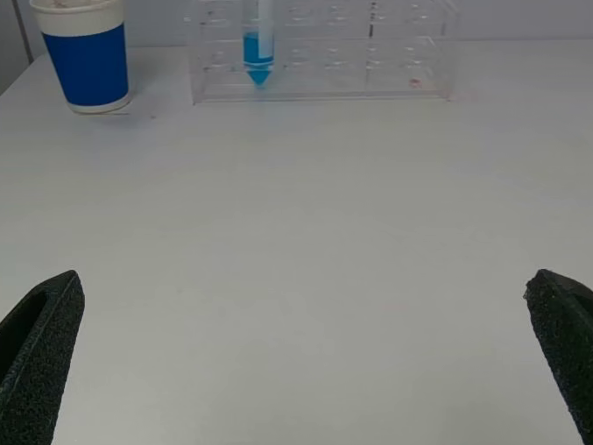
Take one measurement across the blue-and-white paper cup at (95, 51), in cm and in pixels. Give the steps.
Physical span: about 6.6 cm
Opposite edges: (49, 54), (126, 49)
Apparent span = sqrt((126 - 49)^2 + (54 - 49)^2) = 77 px
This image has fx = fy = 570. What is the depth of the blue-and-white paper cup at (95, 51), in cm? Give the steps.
Distance from the camera = focal length * physical span / apparent span = 570 * 6.6 / 77 = 48.9 cm
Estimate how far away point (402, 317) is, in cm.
29.9
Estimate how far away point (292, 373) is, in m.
0.27
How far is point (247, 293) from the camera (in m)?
0.32
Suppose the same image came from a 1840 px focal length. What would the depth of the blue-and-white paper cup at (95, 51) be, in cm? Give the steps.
Distance from the camera = focal length * physical span / apparent span = 1840 * 6.6 / 77 = 157.7 cm
